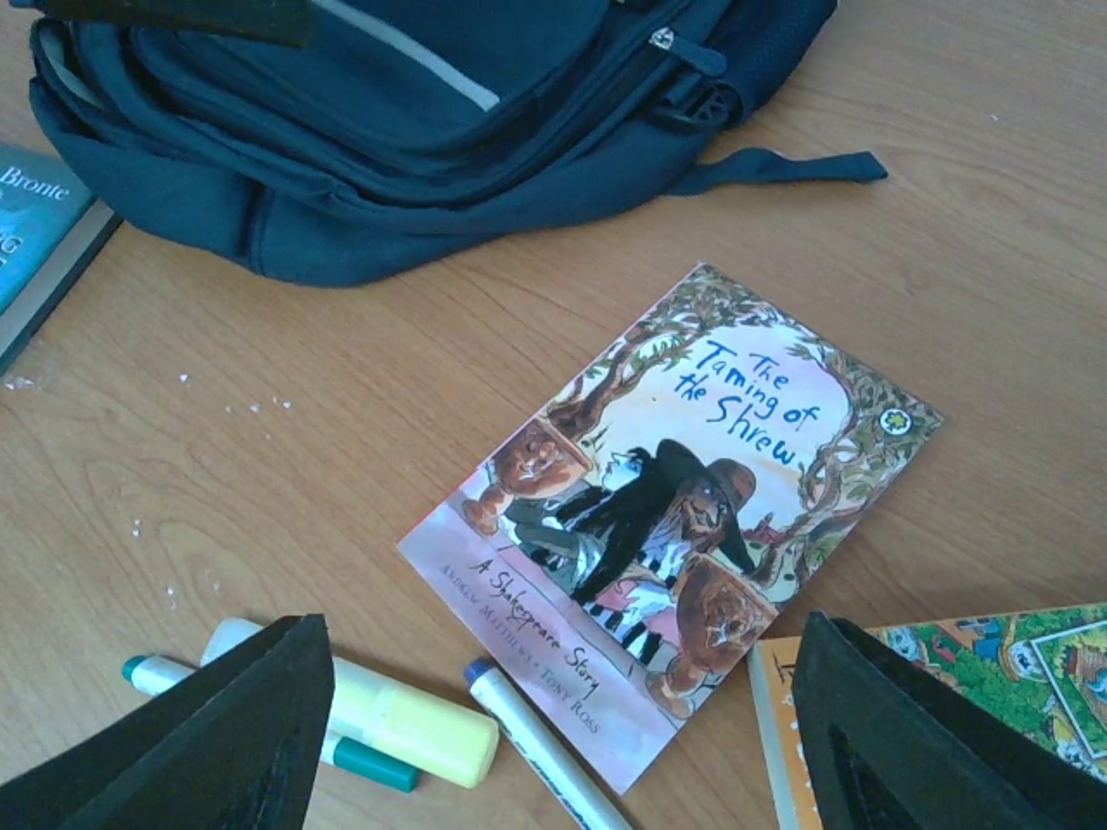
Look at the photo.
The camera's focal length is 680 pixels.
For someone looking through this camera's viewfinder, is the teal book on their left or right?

left

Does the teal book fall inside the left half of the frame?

yes

